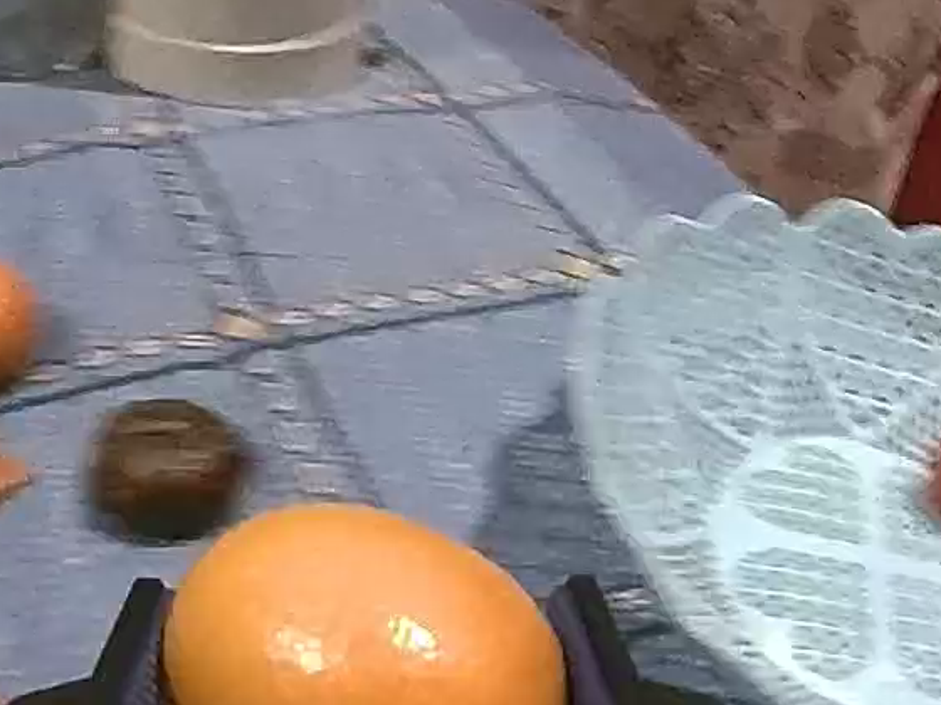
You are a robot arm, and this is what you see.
[request] Trimming a strip off just one side edge, which side, left or right, would you crop to cut out the orange fruit seen at (360, 673) but keep the dark brown fruit seen at (165, 470)?
[reply] Right
[request] Taking horizontal pixel position as a number rising toward the right, does the orange fruit seen at (360, 673) score higher than the dark brown fruit seen at (165, 470)?
[reply] Yes
[request] Which side edge of the image, right or left, would the light blue lattice basket seen at (772, 378) reach if pushed sideways along the longest route out?
[reply] Left
[request] If the two were slid sideways, each keeping its distance from the camera, until they overlapped in the picture, which of the orange fruit seen at (360, 673) or the dark brown fruit seen at (165, 470) would be on top?
[reply] The orange fruit
